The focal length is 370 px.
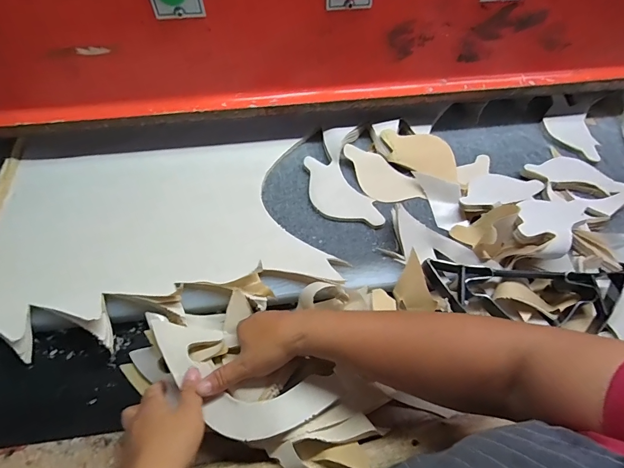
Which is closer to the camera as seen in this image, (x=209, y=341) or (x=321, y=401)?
(x=321, y=401)

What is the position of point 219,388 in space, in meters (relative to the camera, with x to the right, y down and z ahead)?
(-0.098, 0.164, 0.390)

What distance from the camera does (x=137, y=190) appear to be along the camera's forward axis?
626 mm

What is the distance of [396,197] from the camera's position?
0.595m

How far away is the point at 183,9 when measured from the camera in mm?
458

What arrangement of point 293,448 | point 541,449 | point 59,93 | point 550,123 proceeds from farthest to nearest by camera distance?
1. point 550,123
2. point 59,93
3. point 293,448
4. point 541,449

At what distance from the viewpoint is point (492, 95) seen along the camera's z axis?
1.974ft

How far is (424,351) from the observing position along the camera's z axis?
325 mm

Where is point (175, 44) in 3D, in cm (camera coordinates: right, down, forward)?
(-18.0, -24.9, 49.3)

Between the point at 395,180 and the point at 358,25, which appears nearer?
the point at 358,25

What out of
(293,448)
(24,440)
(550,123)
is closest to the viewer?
(293,448)

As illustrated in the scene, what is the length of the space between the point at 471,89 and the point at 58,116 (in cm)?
62.3

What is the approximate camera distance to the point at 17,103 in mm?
520

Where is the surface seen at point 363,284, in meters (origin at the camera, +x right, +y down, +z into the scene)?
(0.074, 0.073, 0.520)

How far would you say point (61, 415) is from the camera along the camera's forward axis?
0.445 m

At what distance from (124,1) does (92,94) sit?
0.479ft

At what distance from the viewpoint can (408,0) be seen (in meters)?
0.482

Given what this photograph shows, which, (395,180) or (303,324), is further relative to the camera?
(395,180)

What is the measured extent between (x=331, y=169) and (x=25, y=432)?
526mm

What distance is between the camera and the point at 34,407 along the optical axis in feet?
1.484

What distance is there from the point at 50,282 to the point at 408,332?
47.5cm

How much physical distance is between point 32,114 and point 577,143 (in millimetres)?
869

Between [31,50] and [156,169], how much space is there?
8.98 inches
